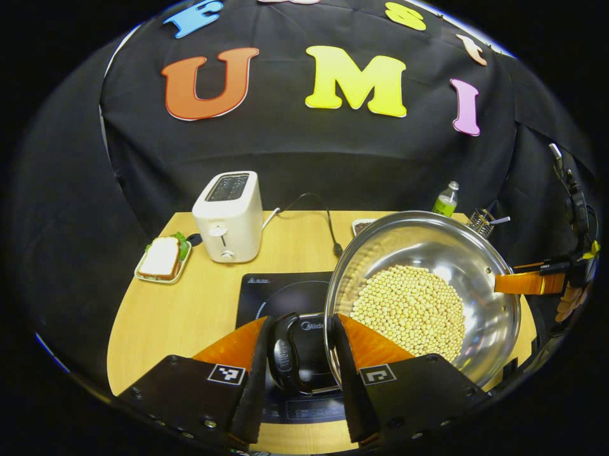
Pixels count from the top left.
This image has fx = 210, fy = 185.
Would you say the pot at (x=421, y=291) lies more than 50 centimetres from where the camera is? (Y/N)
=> N.
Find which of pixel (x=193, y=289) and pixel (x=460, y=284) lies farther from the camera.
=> I think pixel (x=193, y=289).
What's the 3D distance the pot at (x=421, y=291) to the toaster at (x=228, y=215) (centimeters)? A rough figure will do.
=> About 33 centimetres apart.
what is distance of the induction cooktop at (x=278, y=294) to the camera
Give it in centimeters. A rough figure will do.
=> It's roughly 32 centimetres from the lens.
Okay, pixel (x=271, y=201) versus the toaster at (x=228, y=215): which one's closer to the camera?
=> the toaster at (x=228, y=215)
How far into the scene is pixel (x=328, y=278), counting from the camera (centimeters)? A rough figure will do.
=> Looks like 35 centimetres.
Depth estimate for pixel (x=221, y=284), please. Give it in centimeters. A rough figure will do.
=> 37 centimetres from the camera.
